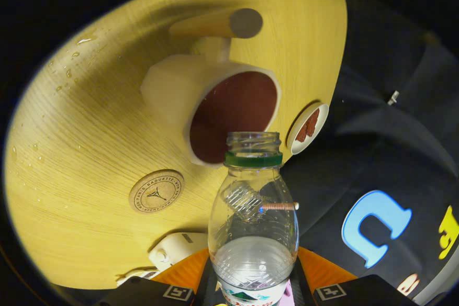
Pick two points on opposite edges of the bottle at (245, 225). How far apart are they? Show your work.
True span ≈ 5.2 cm
Edge pixels: (209, 225), (298, 227)
Span in the image = √((298 − 209)² + (227 − 225)²) = 89 px
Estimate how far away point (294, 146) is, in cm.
53.3
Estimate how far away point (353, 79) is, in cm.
65.5
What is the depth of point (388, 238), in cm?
49.6
